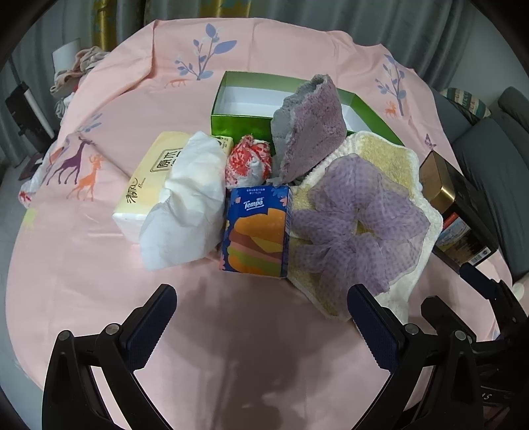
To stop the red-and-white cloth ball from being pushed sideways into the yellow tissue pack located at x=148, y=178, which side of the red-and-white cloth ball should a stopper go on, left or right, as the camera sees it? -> left
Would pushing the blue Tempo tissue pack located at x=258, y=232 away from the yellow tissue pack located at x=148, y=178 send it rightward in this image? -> yes
